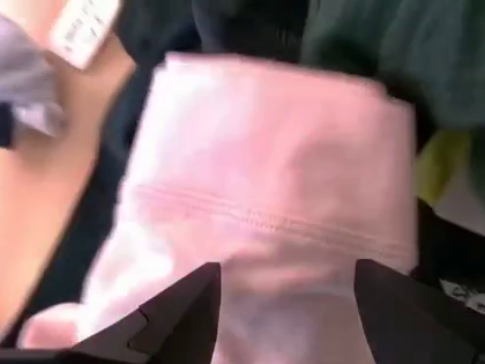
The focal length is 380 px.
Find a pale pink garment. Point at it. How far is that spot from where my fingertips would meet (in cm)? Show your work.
Where the fingertips would meet: pixel (284, 276), depth ≈ 11.0 cm
Pale pink garment: pixel (259, 173), depth ≈ 11.7 cm
Ahead = object depth - fingertip depth = 11.7 - 11.0 = 0.7 cm
Right of the fingertips ≈ -0.7 cm
Down from the fingertips ≈ -3.1 cm
Distance = √(ahead² + right² + down²) = √(0.7² + (-0.7)² + (-3.1)²) = 3.3 cm
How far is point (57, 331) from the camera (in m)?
0.162
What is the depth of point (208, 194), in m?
0.121
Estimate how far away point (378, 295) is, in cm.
8.8
